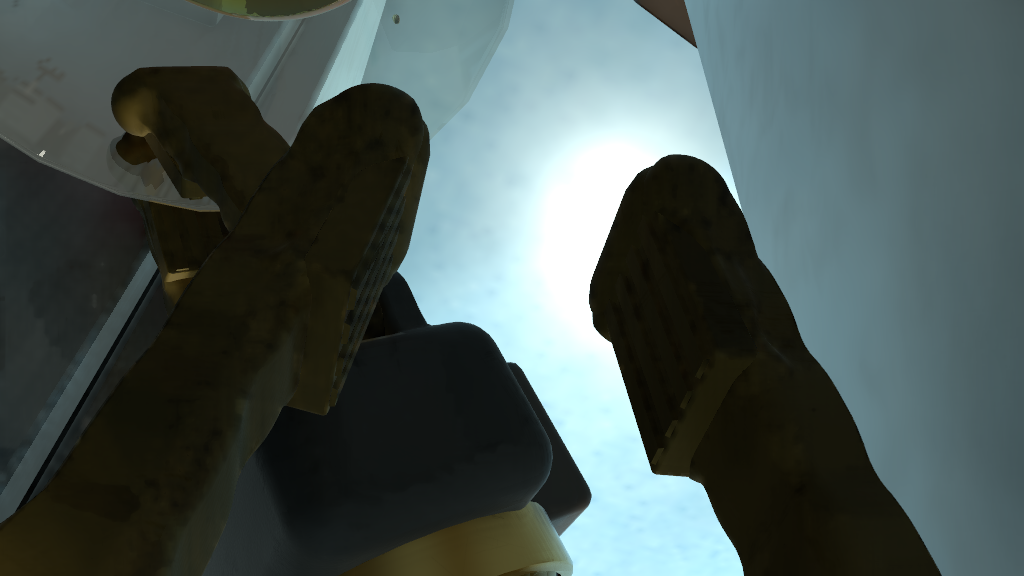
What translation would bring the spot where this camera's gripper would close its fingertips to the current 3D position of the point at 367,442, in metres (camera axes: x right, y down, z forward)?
(-0.022, 0.035, 0.002)

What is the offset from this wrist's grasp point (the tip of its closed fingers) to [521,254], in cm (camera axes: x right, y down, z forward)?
(0.9, -2.2, 78.2)

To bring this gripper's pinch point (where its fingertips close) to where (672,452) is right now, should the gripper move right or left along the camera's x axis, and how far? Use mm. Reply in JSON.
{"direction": "right", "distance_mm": 19}

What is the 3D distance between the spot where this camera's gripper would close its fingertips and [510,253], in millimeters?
782

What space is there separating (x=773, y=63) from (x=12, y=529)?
234mm

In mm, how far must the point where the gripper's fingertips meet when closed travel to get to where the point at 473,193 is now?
744

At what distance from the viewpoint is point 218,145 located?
0.186 metres

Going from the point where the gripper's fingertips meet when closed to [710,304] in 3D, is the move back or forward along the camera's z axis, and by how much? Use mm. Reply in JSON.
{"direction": "back", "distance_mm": 26}

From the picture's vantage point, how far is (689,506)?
3.768 feet

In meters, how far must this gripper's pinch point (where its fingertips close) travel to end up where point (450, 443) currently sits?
0.038

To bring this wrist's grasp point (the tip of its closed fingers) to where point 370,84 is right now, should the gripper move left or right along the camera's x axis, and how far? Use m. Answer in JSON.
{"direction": "left", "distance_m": 0.019}

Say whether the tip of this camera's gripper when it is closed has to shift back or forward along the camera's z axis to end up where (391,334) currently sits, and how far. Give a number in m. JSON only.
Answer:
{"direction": "forward", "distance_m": 0.025}

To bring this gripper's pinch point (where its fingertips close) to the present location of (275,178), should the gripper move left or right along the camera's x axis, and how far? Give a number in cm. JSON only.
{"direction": "left", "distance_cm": 2.9}

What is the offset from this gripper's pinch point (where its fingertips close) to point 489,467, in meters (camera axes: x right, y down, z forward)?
(-0.004, 0.040, 0.009)

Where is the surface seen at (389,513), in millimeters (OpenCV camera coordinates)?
(-18, 33, 134)

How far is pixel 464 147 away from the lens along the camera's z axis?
33.22 inches

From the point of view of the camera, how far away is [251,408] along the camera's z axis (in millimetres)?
89

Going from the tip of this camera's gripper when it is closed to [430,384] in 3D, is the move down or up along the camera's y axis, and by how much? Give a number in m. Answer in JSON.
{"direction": "down", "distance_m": 0.027}

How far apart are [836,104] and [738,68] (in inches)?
4.87

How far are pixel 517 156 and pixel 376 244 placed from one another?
2.467 feet
